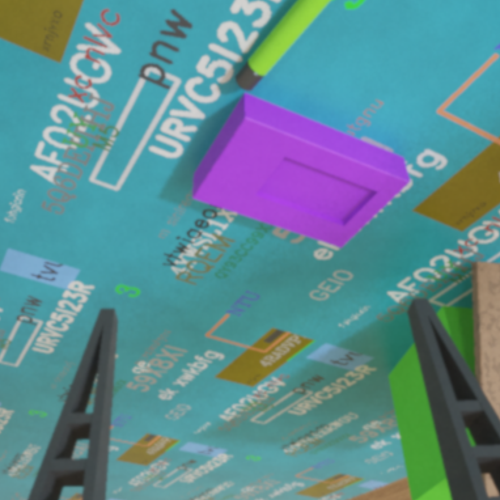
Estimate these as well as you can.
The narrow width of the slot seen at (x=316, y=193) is 1.1 inches.
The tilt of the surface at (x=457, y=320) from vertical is 0°.
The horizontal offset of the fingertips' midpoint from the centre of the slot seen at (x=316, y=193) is 3.8 inches.
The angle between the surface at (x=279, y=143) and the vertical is 90°.
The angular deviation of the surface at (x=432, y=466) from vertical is 0°.
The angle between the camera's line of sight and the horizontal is 38°.
